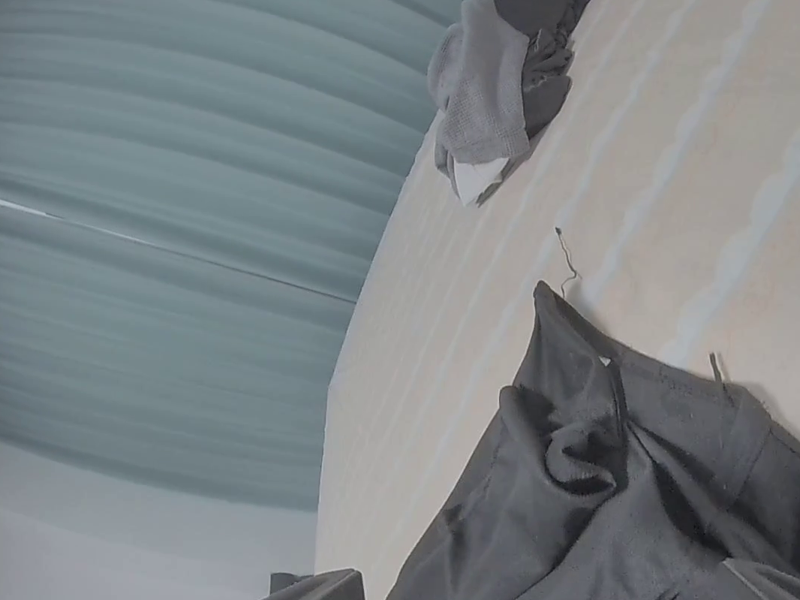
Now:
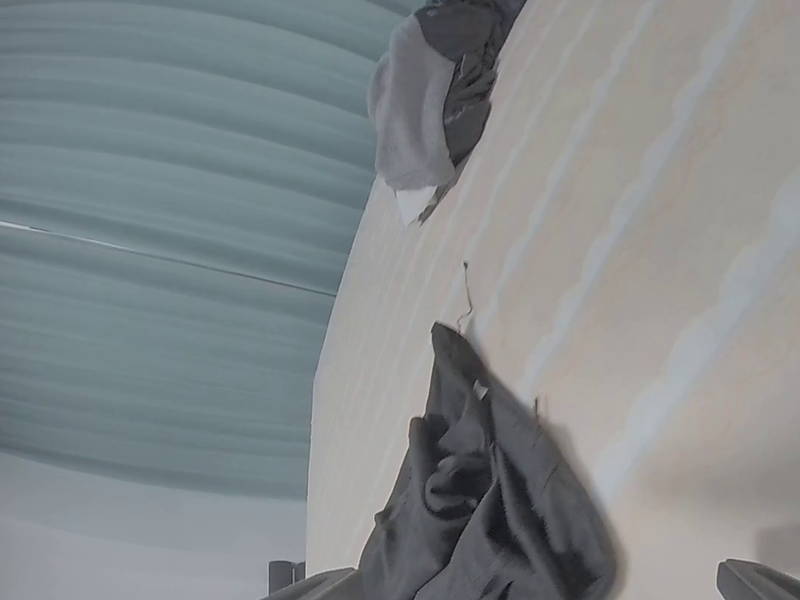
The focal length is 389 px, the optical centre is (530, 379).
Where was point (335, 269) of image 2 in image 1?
[353, 274]
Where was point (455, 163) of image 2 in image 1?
[530, 135]
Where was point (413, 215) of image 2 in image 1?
[473, 194]
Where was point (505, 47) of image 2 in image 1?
[580, 27]
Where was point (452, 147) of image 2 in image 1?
[528, 117]
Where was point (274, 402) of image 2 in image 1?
[283, 408]
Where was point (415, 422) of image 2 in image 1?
[509, 393]
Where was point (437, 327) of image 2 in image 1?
[542, 288]
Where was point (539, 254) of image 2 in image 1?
[680, 203]
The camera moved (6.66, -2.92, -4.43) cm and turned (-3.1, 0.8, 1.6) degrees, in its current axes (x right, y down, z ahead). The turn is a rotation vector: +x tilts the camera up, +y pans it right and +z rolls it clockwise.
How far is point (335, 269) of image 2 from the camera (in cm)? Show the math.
Same point in image 1: (353, 274)
Lens distortion: too large to triangulate
Depth by eye ≈ 161.2 cm
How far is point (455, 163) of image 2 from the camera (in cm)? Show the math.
Same point in image 1: (530, 135)
Lens distortion: too large to triangulate
Depth by eye ≈ 38.1 cm
